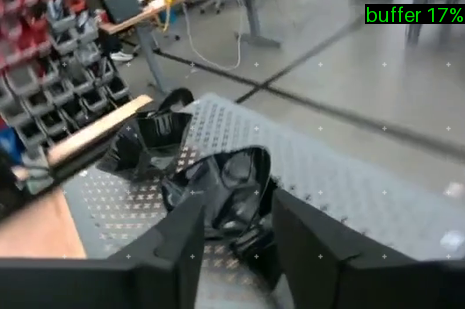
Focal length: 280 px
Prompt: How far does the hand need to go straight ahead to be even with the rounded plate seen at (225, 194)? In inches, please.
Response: approx. 4.3 inches

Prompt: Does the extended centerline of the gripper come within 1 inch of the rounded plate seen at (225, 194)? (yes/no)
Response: no

